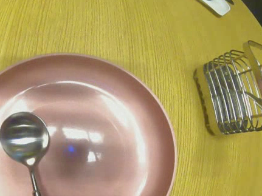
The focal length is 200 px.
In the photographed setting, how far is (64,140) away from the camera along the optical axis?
163mm

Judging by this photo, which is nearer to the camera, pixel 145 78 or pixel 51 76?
pixel 51 76

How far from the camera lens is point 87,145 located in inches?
6.67

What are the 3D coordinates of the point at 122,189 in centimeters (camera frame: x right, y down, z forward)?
(-0.3, 9.5, 16.7)

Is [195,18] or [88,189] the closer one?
[88,189]

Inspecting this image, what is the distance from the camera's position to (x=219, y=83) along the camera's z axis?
217 millimetres

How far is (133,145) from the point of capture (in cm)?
18.2

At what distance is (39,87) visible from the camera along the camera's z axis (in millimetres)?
165

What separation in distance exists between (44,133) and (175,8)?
295 mm

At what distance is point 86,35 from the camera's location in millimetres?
214

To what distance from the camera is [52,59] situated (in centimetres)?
16.3

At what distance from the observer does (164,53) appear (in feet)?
0.800

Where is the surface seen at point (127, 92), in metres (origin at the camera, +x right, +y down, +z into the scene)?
(-0.003, -0.007, 0.188)

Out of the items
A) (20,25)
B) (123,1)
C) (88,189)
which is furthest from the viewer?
(123,1)

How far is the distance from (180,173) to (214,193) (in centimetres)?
7.1

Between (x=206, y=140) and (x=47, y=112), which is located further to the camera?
(x=206, y=140)

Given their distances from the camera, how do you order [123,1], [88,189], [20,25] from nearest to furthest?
1. [88,189]
2. [20,25]
3. [123,1]

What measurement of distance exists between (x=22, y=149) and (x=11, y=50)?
0.404ft

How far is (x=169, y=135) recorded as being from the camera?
0.180m

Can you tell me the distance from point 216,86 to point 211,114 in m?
0.038

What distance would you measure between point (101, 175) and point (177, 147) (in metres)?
0.092

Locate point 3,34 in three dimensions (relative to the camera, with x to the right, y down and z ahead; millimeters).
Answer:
(-131, -92, 183)
